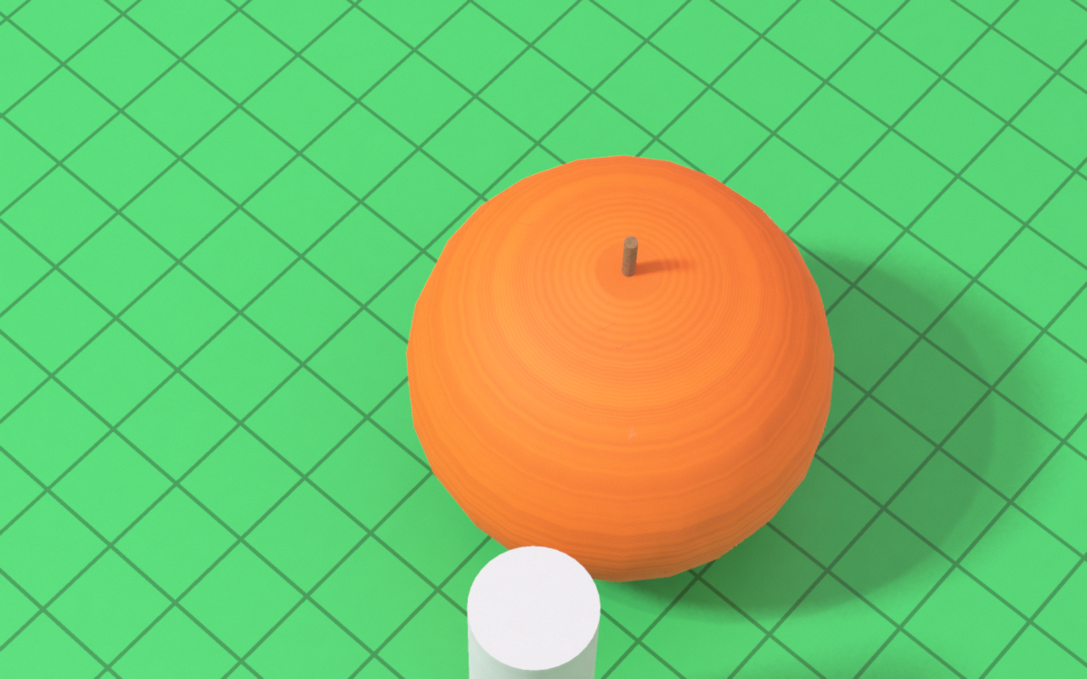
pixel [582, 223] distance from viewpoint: 0.452 metres
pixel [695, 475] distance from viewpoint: 0.445 metres
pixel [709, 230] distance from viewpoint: 0.453 metres
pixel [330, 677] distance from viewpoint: 0.488 metres
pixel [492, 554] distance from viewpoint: 0.501 metres
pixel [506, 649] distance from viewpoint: 0.407 metres
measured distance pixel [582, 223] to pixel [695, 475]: 0.050 metres
